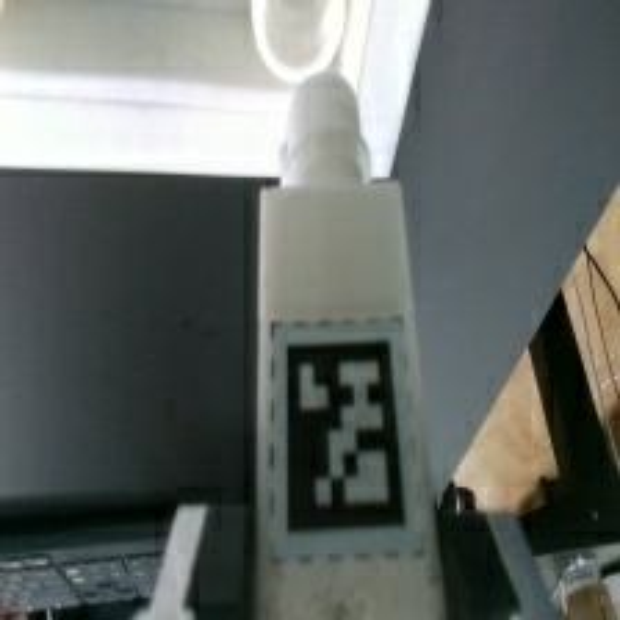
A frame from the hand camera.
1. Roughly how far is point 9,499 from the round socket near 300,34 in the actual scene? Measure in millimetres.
376 millimetres
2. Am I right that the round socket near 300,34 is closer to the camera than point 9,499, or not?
Yep
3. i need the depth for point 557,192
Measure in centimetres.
26.7 centimetres
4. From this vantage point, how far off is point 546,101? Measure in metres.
0.230 metres
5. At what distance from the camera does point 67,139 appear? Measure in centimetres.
16.6 centimetres
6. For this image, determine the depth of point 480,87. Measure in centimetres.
22.0 centimetres
